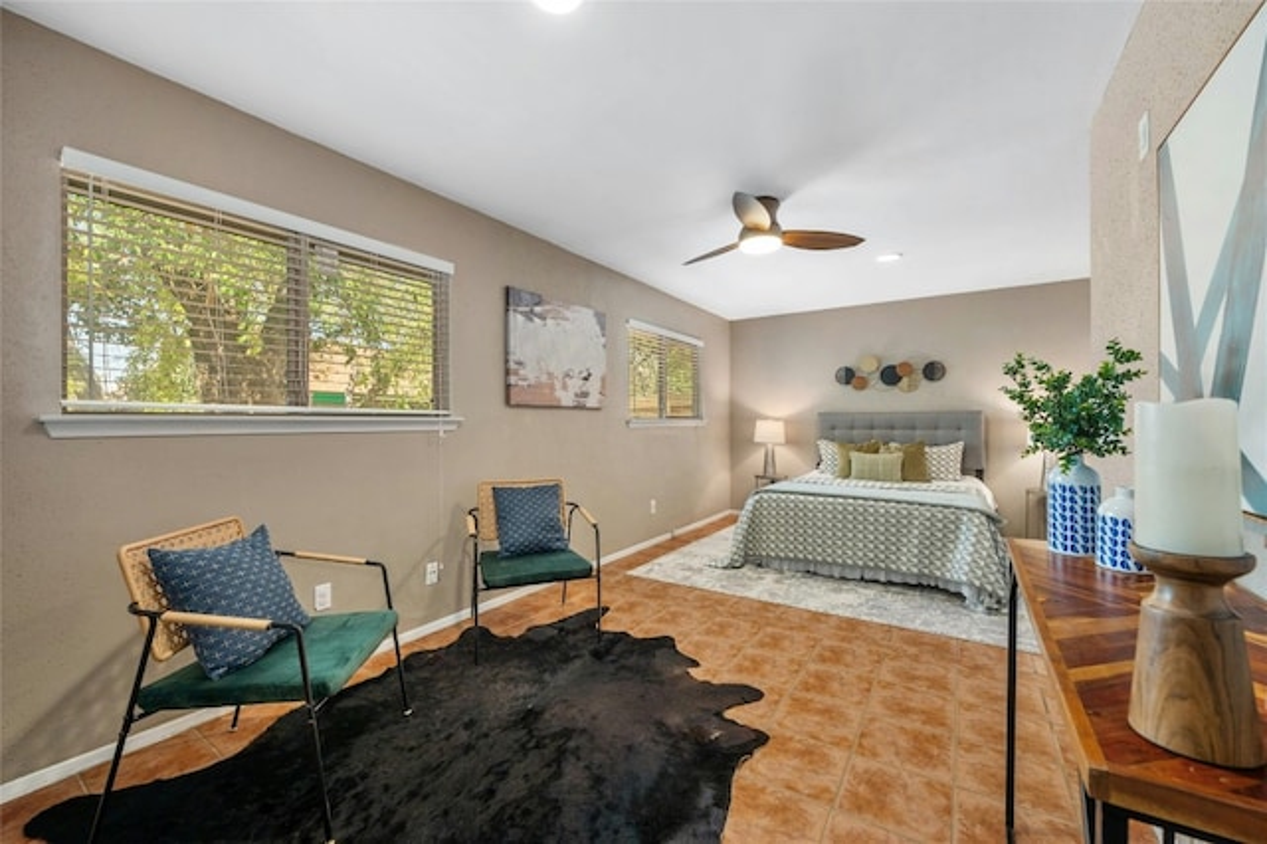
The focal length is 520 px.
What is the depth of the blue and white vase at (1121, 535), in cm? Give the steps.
Edge pixels: (1116, 487), (1129, 573)
True size: about 20.6 cm
Size in the image = sqrt((1129 - 1116)^2 + (573 - 487)^2) = 87 px
Depth = focal length * true size / size in the image = 520 * 20.6 / 87 = 123.1 cm
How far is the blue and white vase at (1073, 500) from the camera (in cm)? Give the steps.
Edge pixels: (1075, 456), (1075, 555)
True size: about 27.0 cm
Size in the image = 555 - 456 = 99 px
Depth = focal length * true size / size in the image = 520 * 27.0 / 99 = 141.8 cm
